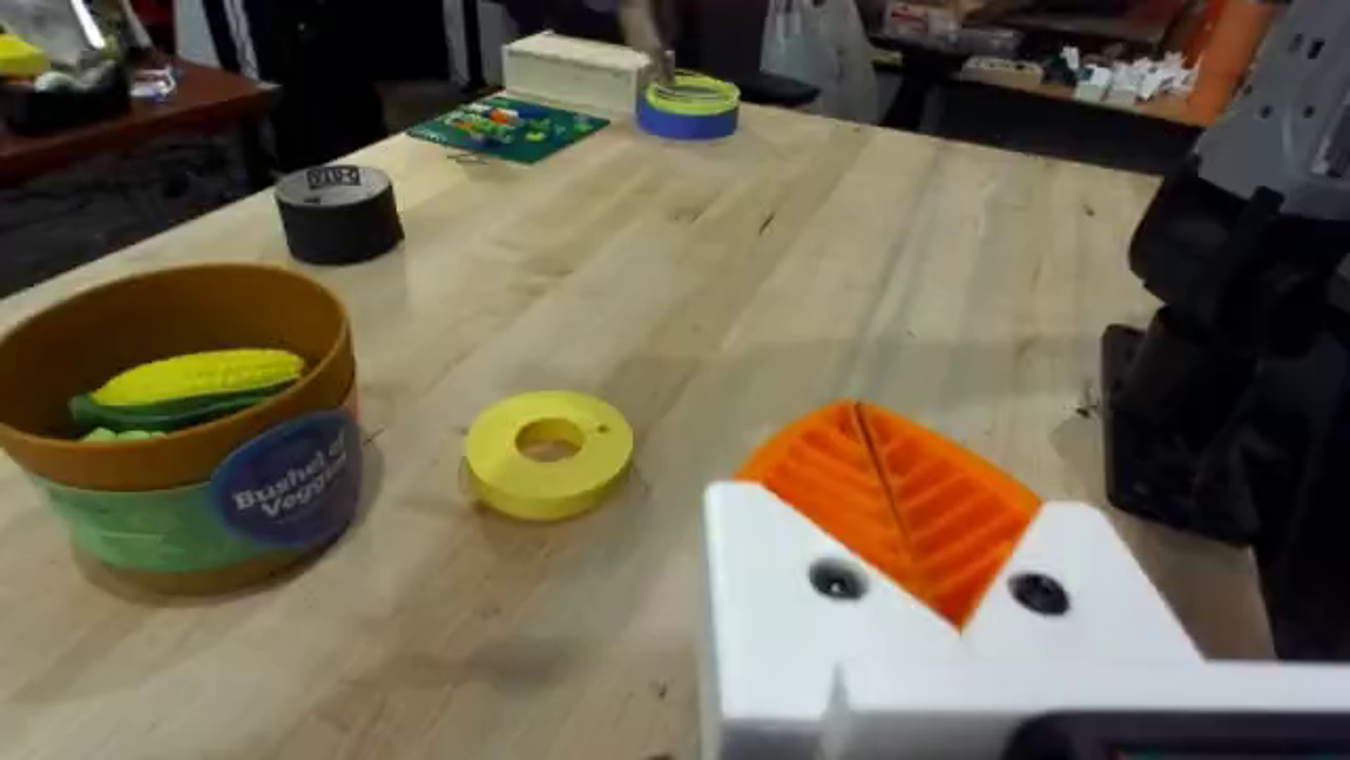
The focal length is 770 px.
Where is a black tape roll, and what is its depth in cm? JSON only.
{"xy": [334, 199], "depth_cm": 58.1}
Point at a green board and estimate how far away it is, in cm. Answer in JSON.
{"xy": [545, 127], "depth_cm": 84.5}
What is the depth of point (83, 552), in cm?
35.5
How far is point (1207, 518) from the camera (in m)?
0.402
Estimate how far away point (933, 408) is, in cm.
47.8
